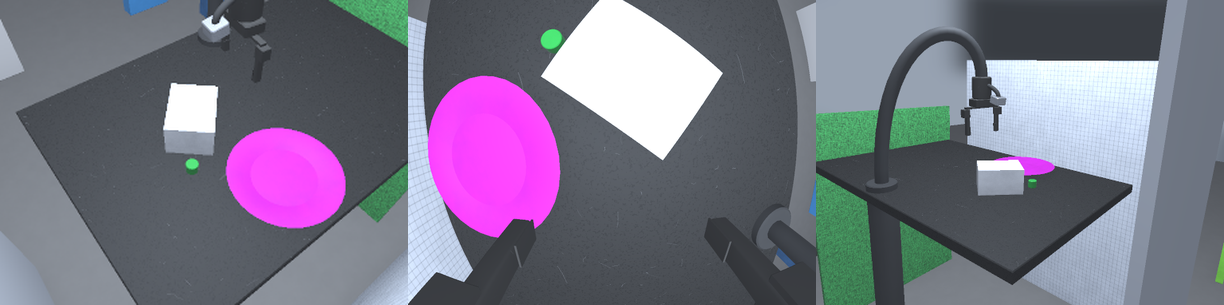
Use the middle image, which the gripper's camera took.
Of the cylinder at [552, 41] and the box at [633, 74], the one in front from the camera's view is the box.
Seen from the camera, the spot at [621, 281] lies further off than the spot at [590, 45] by about 14.3 cm.
The estimated depth of the plate at [493, 155] from the camera is 26.4 cm.
Of the pair the spot at [737, 31] and the spot at [625, 75], the one farther out is the spot at [737, 31].
